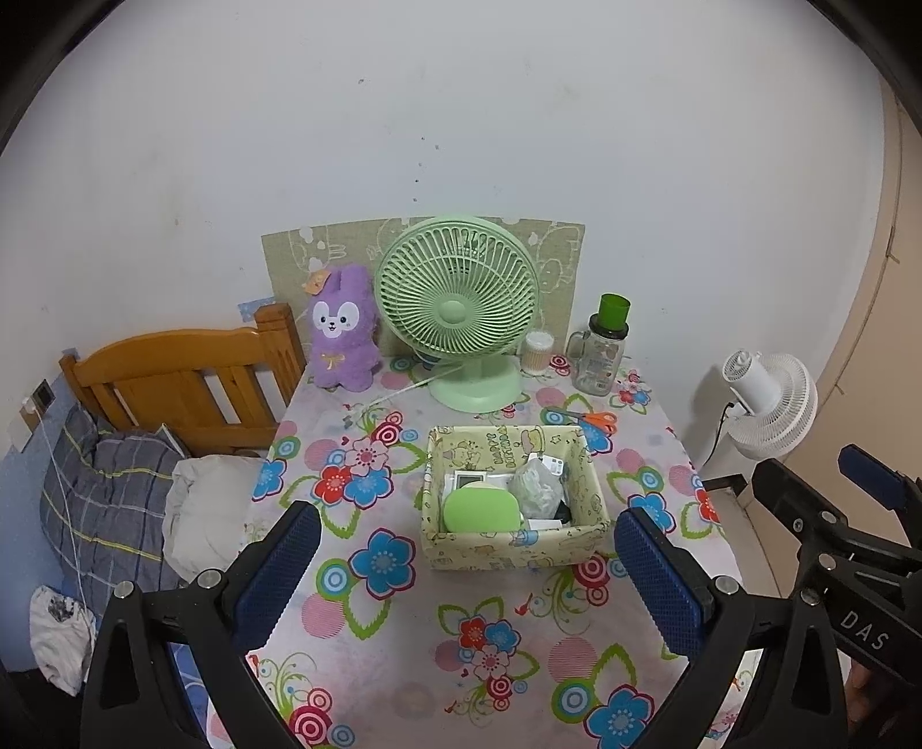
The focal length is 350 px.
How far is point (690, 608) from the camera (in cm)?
5.9
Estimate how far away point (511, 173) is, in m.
0.500
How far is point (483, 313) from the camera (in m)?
0.433
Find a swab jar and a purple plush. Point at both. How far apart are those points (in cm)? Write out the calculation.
Swab jar: at (537, 352), depth ≈ 64.7 cm
Purple plush: at (343, 329), depth ≈ 57.9 cm
Offset in the image plane ≈ 34.7 cm
Depth offset = 64.7 - 57.9 = 6.8 cm
Total distance = √(offset in the image plane² + depth offset²) = √(34.7² + 6.8²) = 35.4 cm
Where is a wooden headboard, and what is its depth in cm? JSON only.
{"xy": [173, 386], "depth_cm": 68.5}
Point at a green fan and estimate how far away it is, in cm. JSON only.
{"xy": [458, 306], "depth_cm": 42.5}
